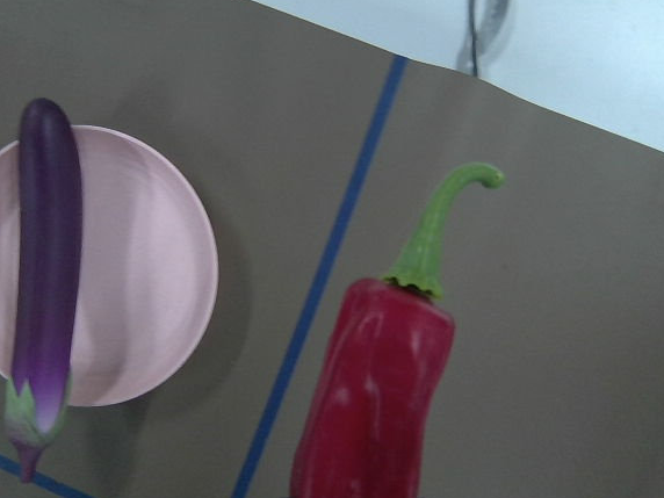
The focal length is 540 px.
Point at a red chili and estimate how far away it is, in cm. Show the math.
Pixel: (356, 461)
Edge pixels: (336, 324), (448, 354)
Apparent size = √((448 − 336)² + (354 − 324)²) = 116 px
True size ≈ 2.9 cm
Distance from the camera = focal length × true size / apparent size = 540 × 2.9 / 116 = 13.5 cm
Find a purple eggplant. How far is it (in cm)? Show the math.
Pixel: (50, 178)
Edge pixels: (37, 463), (54, 102)
Apparent size = √((54 − 37)² + (463 − 102)²) = 361 px
True size ≈ 24.9 cm
Distance from the camera = focal length × true size / apparent size = 540 × 24.9 / 361 = 37.2 cm
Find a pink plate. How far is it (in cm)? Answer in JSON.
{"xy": [150, 269], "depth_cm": 40.3}
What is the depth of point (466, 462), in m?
0.40
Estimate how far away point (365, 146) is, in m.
0.40
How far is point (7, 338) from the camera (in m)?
0.41
